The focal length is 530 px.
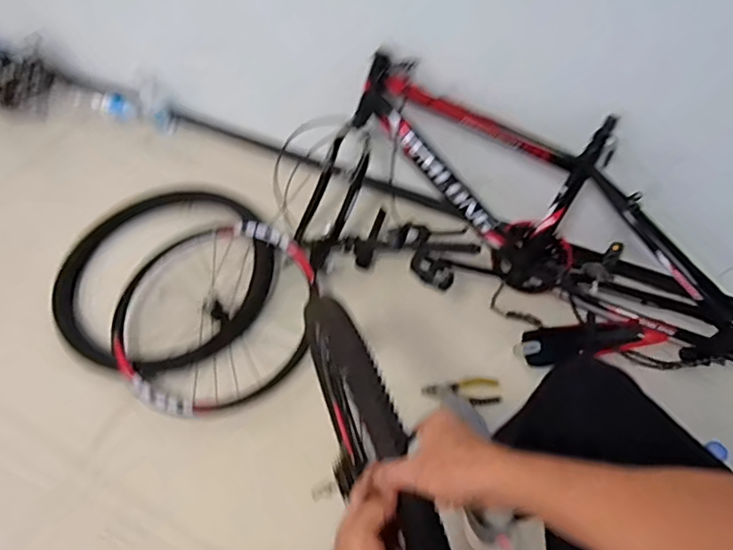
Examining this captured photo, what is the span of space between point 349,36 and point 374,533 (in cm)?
97.3

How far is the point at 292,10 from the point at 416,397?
88.1 centimetres

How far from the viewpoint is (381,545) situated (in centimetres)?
48.0

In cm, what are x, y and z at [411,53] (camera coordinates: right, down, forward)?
(9.0, -45.0, 108.7)

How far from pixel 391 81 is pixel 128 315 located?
0.78m

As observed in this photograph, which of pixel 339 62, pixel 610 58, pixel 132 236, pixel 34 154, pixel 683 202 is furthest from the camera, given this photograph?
pixel 34 154

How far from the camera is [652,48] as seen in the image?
787 mm

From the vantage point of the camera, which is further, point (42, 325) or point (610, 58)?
point (42, 325)

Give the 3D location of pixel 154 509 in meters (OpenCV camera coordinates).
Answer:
(-0.396, 0.437, 0.977)

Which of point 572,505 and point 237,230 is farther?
point 237,230

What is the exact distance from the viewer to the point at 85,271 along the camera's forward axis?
1.28 metres

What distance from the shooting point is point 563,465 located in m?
0.41

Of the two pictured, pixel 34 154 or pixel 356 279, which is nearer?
pixel 356 279

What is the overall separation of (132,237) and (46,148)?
22.94 inches

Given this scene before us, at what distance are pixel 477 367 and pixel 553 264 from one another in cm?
29.9

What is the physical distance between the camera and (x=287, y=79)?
4.224 ft

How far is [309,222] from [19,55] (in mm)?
1064

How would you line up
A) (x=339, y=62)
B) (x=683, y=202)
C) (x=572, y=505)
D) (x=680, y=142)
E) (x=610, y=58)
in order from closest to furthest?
(x=572, y=505), (x=610, y=58), (x=680, y=142), (x=683, y=202), (x=339, y=62)

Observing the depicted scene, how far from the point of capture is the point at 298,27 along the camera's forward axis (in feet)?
3.76

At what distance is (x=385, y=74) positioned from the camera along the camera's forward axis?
1.08 metres

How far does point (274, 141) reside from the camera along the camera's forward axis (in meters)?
1.49

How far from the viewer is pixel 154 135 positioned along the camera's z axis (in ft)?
5.26

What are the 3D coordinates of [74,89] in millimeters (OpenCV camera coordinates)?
(-943, -598, 1678)
